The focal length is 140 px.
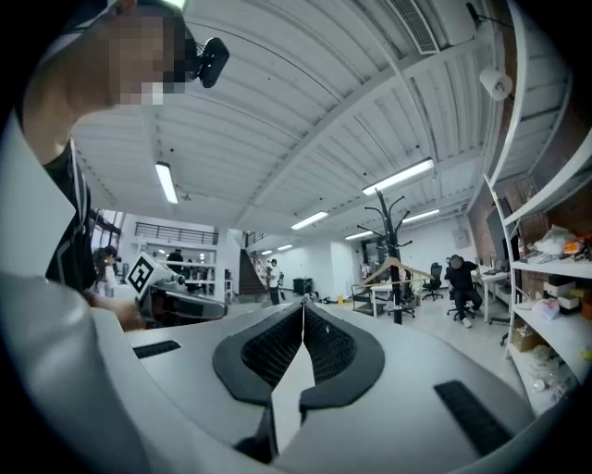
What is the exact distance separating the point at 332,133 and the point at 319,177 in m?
0.94

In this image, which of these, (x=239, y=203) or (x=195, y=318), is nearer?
(x=195, y=318)

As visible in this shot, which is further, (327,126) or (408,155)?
(408,155)

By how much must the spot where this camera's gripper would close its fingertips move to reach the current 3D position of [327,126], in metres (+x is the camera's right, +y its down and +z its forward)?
(0.291, -1.247, 1.172)

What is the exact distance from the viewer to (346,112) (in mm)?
1100

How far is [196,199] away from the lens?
2.86 metres

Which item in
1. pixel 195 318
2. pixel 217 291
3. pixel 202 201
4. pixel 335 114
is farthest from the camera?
pixel 217 291

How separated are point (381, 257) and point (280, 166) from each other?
16.512 ft

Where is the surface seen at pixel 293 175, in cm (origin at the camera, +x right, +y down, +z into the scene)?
(-14.5, -109.5, 239.8)

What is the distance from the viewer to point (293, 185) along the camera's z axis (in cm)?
269.7

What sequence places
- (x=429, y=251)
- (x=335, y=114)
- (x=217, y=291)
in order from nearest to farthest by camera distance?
1. (x=335, y=114)
2. (x=217, y=291)
3. (x=429, y=251)

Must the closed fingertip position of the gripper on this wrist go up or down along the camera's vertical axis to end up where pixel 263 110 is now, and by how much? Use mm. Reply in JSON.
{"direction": "up", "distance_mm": 1464}

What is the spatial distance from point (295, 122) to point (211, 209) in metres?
3.23

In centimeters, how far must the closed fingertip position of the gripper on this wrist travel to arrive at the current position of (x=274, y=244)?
553.9

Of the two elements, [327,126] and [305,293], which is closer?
[327,126]

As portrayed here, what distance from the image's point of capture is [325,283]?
516.6cm

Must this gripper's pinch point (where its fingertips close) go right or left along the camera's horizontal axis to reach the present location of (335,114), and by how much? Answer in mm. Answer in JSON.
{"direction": "right", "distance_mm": 367}

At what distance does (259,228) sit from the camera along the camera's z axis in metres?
4.61

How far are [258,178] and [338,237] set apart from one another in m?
3.92

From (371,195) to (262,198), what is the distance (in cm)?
240.7

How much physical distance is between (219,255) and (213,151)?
9.683 ft

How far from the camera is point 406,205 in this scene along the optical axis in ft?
11.75

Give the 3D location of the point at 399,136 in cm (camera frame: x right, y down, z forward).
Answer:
(137.1, -140.4, 148.1)

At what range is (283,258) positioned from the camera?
21.136 feet

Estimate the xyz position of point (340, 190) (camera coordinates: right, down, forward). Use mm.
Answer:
(853, -1002, 2909)

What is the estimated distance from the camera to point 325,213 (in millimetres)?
3026

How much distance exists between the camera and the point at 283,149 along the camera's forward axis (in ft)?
6.00
